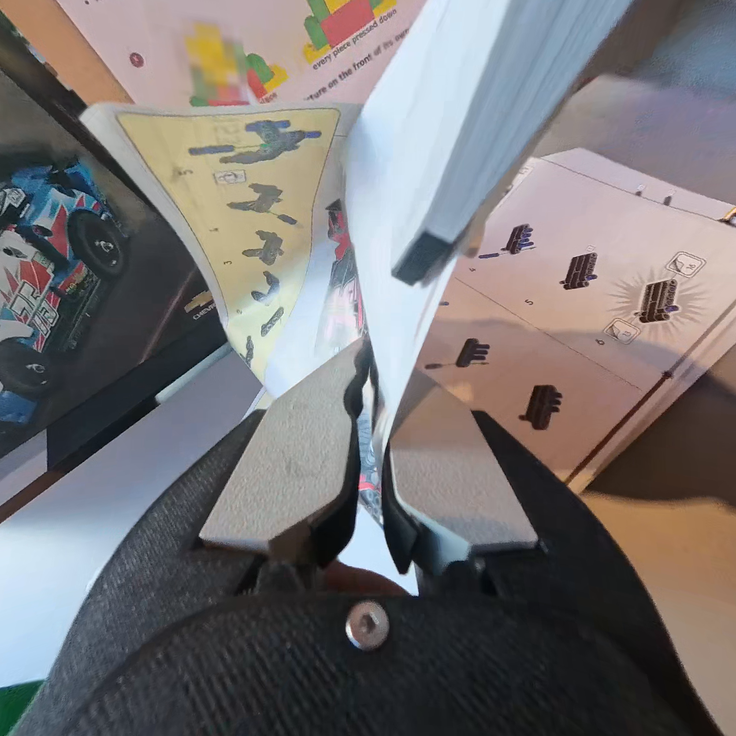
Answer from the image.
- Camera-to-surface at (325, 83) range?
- 24.1 cm
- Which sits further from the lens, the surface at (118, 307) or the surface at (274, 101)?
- The surface at (118, 307)
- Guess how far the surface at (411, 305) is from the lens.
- 7.4 cm
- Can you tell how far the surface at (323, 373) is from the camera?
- 11.0 cm
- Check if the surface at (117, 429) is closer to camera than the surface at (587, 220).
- No
